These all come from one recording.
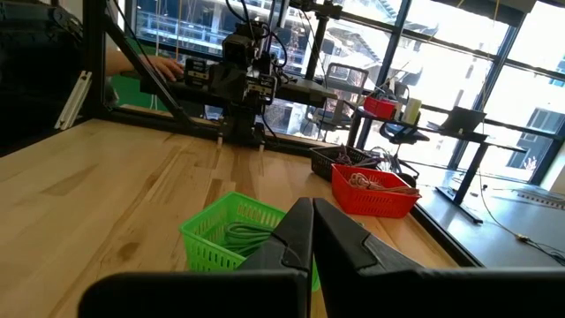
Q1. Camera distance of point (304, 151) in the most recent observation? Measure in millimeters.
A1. Point (304, 151) in the most recent observation appears at a camera distance of 782mm.

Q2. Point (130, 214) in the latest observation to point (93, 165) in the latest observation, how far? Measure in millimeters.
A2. Measured point to point, point (130, 214) in the latest observation and point (93, 165) in the latest observation are 166mm apart.

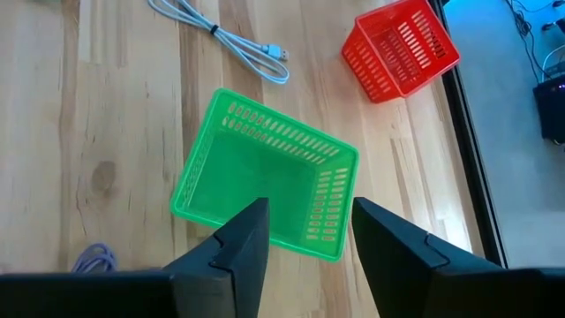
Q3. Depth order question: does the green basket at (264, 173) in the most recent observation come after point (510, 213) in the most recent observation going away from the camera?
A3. No.

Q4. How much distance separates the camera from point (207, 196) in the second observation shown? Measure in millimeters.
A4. The camera is separated from point (207, 196) in the second observation shown by 269mm.

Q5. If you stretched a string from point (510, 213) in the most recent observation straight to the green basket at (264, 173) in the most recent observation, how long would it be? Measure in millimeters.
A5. Between point (510, 213) in the most recent observation and the green basket at (264, 173) in the most recent observation, the distance is 2261mm.

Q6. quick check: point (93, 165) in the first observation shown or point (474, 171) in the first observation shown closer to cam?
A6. Comparing point (93, 165) in the first observation shown and point (474, 171) in the first observation shown, the smaller distance from the camera belongs to point (93, 165) in the first observation shown.

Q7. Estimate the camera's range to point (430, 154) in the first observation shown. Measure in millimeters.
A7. The depth at point (430, 154) in the first observation shown is 3932mm.

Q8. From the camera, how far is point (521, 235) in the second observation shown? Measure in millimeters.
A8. The depth of point (521, 235) in the second observation shown is 1915mm.

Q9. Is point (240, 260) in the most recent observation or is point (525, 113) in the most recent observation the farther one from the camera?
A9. Between point (240, 260) in the most recent observation and point (525, 113) in the most recent observation, the greater distance from the camera belongs to point (525, 113) in the most recent observation.

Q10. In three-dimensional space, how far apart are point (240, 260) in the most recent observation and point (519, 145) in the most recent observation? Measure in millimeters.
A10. Going straight from point (240, 260) in the most recent observation to point (519, 145) in the most recent observation covers 2721mm.

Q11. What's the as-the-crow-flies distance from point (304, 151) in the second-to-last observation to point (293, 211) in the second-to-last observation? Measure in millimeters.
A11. The Euclidean distance from point (304, 151) in the second-to-last observation to point (293, 211) in the second-to-last observation measures 693mm.

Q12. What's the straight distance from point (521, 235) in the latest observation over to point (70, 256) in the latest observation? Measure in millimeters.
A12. Point (521, 235) in the latest observation and point (70, 256) in the latest observation are 2481mm apart.

